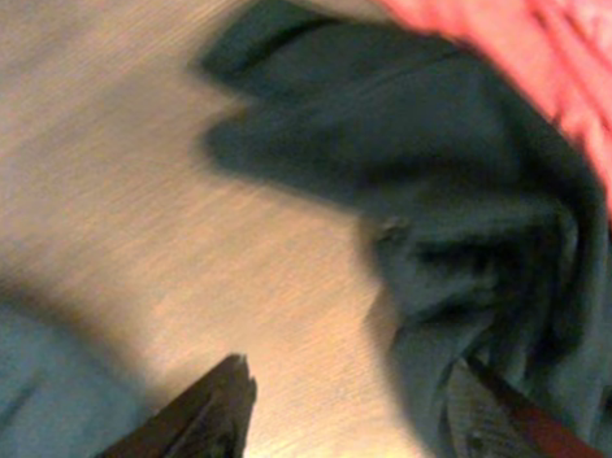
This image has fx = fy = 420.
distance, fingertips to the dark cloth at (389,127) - 6 inches
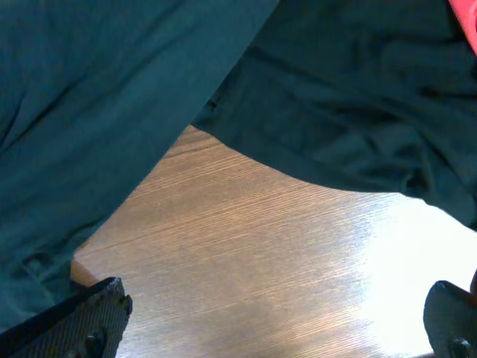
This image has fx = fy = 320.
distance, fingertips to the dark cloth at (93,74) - 14 inches
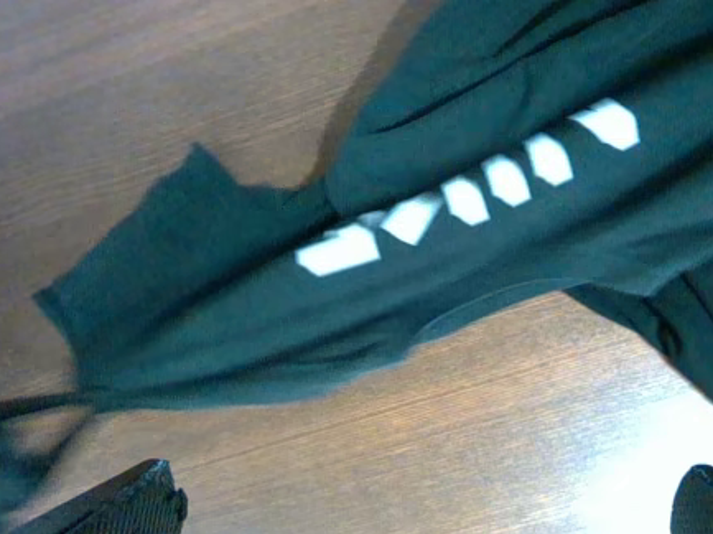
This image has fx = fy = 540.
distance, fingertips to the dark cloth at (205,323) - 13 inches
